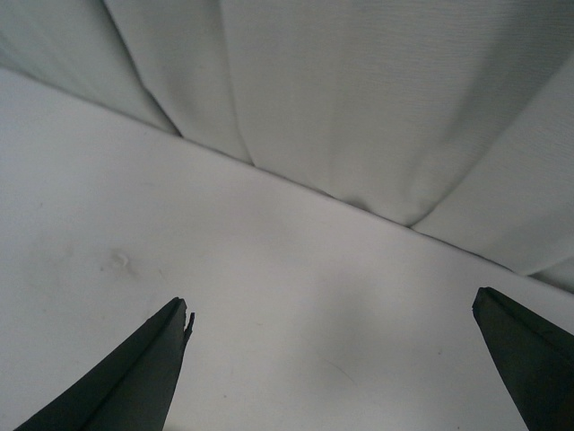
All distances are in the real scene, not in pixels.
The spot at (369, 85) and the spot at (370, 109) sit about 0.015 metres from each other.
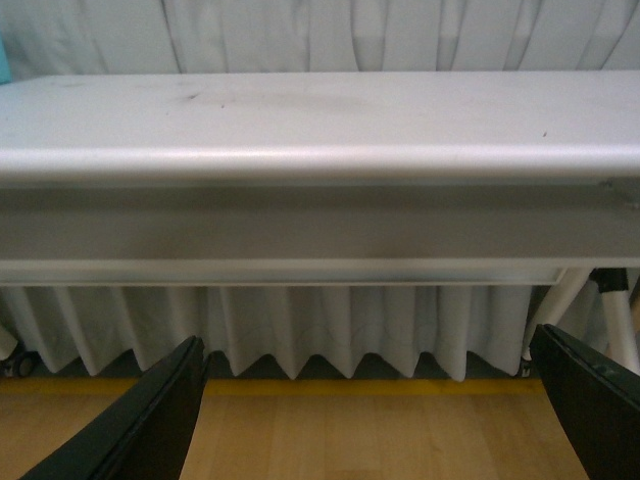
The spot at (473, 16) and the spot at (432, 31) sit about 0.063 metres from each other.
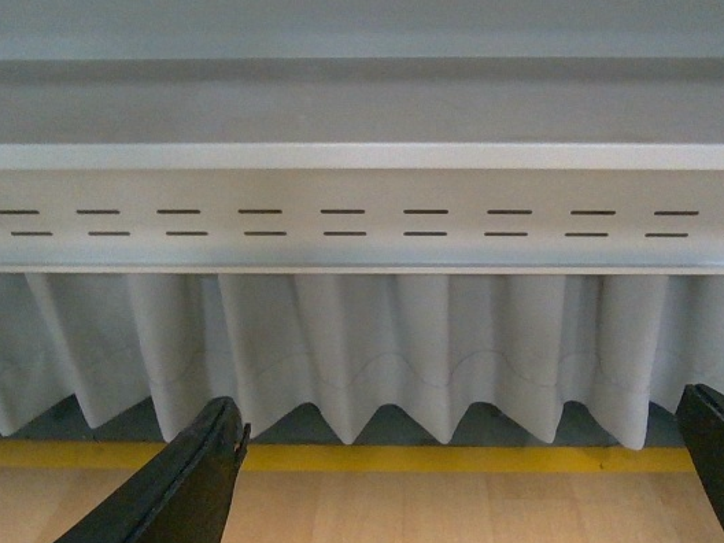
The spot at (26, 498) and the spot at (427, 320) sit about 0.587 metres from each other.
